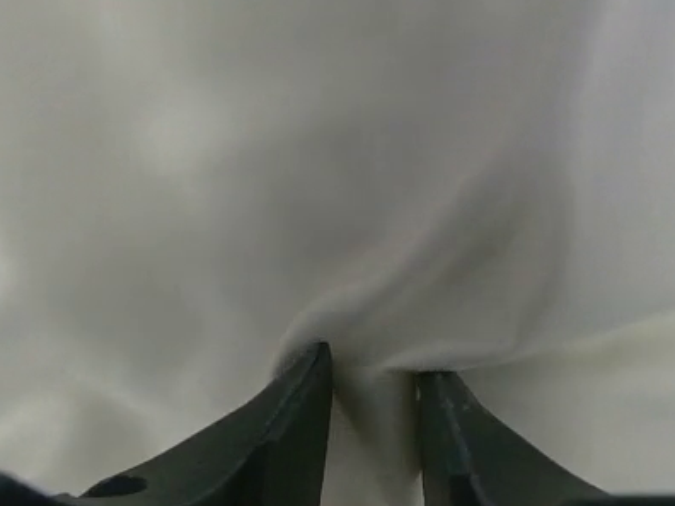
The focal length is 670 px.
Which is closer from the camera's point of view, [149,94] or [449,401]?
[449,401]

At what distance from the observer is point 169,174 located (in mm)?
142

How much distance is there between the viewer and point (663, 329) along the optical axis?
0.132 metres

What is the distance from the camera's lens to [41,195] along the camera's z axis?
0.142 metres

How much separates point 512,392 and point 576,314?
2.2 cm

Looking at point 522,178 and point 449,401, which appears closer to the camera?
point 449,401

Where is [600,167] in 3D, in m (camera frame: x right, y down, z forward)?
(0.053, -0.017, 0.130)

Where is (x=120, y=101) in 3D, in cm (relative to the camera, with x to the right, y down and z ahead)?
(-4.3, -3.0, 13.9)

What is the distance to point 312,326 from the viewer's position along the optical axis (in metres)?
0.142

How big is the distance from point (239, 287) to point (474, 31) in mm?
71

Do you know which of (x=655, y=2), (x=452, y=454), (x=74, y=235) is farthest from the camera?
(x=74, y=235)

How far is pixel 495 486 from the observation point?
0.073 metres

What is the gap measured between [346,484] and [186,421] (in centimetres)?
3.8

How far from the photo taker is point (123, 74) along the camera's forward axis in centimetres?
13.8

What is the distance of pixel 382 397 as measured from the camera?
14.1 centimetres

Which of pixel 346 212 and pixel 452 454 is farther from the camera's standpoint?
pixel 346 212

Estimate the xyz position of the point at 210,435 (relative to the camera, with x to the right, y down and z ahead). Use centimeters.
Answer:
(-1.8, 2.6, 9.6)

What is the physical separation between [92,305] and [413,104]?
0.262 ft

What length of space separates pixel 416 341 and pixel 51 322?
7.8 centimetres

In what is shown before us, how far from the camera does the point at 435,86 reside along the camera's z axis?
0.133 metres

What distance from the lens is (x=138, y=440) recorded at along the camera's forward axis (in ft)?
0.495

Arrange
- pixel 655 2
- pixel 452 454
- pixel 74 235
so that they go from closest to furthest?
1. pixel 452 454
2. pixel 655 2
3. pixel 74 235

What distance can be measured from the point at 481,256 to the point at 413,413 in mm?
37
